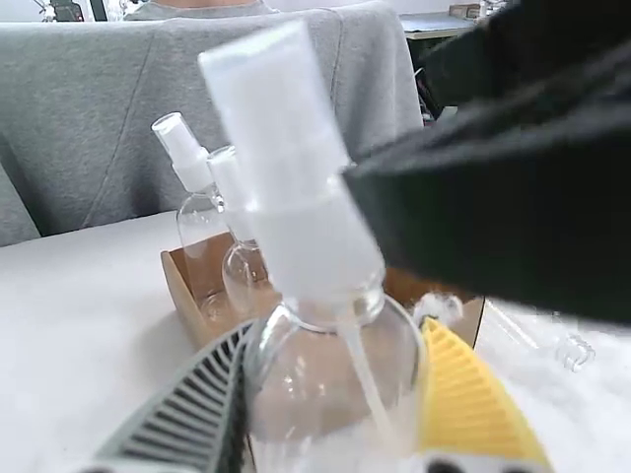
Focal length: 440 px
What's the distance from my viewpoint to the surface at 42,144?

461mm

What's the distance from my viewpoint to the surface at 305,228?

80mm

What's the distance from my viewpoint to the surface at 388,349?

96mm

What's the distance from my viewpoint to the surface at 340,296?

88mm

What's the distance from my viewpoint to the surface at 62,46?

421mm

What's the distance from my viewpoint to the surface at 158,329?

348mm

